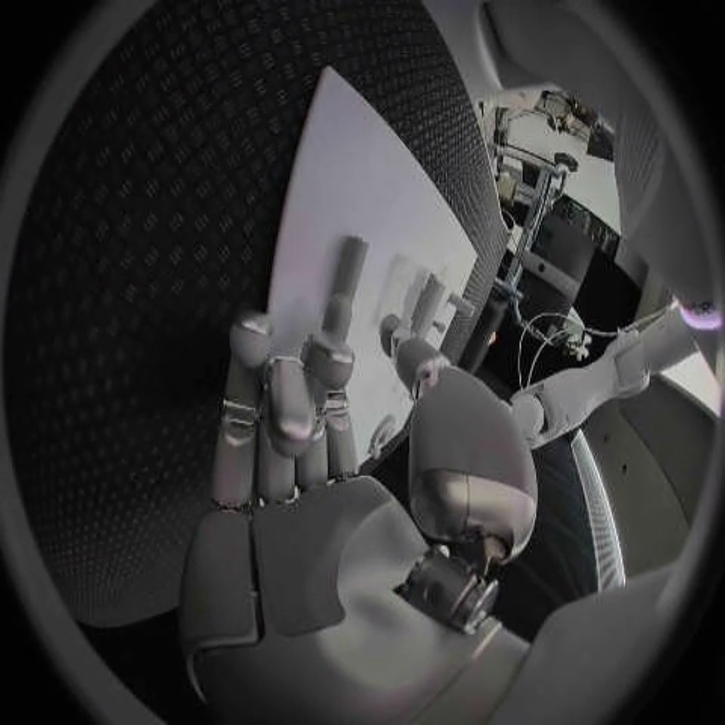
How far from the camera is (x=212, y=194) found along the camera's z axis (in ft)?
0.22

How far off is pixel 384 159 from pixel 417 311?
0.431ft

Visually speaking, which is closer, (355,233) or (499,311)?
(355,233)

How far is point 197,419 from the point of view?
4.32 inches

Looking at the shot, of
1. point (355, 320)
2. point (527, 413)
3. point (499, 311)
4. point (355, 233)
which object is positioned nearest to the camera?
point (355, 233)

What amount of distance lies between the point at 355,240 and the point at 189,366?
11.8 cm

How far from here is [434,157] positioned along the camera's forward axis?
148mm

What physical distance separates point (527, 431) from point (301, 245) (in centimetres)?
50.1

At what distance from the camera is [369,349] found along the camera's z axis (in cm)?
21.4

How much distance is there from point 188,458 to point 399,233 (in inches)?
8.84

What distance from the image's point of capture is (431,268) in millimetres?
230

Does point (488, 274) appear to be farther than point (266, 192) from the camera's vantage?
Yes

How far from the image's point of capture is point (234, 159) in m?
0.07

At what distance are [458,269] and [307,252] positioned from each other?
284 millimetres

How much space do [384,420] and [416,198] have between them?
290mm

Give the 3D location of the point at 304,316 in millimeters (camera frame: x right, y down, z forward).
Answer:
(-35, -24, 133)

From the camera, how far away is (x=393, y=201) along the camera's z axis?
0.455 ft

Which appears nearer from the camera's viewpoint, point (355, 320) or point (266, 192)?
point (266, 192)

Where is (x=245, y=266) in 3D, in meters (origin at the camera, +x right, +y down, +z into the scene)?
(-0.060, -0.041, 0.096)

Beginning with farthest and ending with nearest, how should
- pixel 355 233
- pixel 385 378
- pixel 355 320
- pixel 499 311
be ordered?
pixel 499 311 > pixel 385 378 > pixel 355 320 > pixel 355 233

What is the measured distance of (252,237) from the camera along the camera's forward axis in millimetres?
91

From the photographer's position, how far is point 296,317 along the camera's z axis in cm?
12.9

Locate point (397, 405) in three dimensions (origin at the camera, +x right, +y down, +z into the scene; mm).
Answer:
(79, 68, 384)
